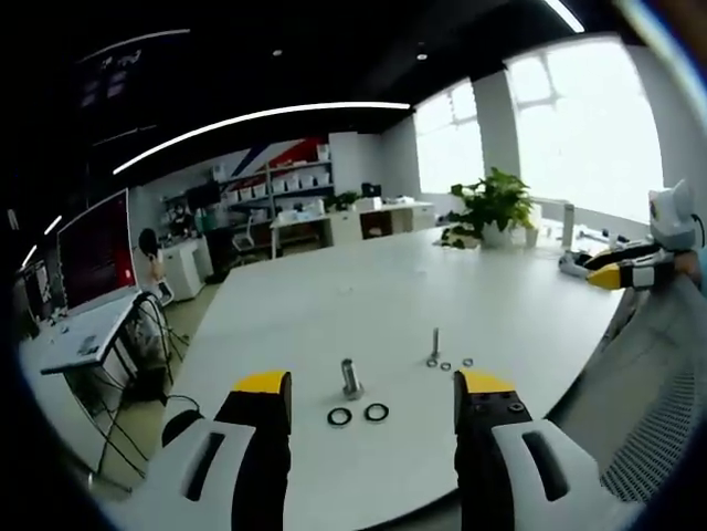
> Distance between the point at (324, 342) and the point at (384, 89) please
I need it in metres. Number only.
4.57
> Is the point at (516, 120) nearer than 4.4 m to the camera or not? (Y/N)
Y
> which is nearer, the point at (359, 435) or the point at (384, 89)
point at (359, 435)
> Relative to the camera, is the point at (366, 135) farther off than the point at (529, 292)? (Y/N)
Y
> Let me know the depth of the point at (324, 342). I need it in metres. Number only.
0.46
